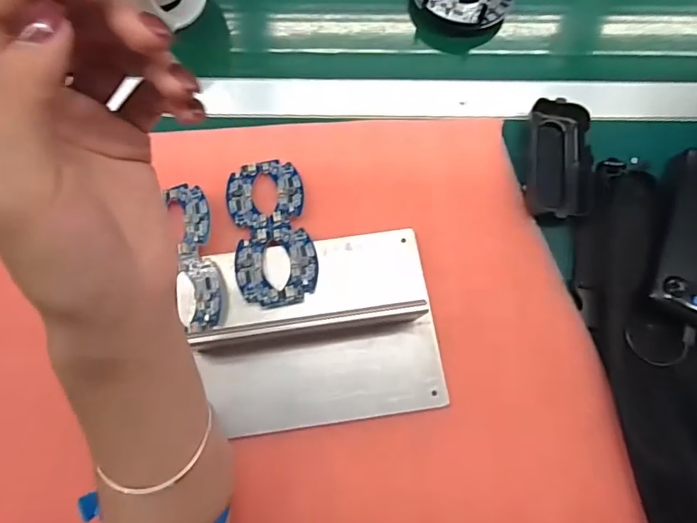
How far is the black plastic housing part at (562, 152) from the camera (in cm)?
42.3
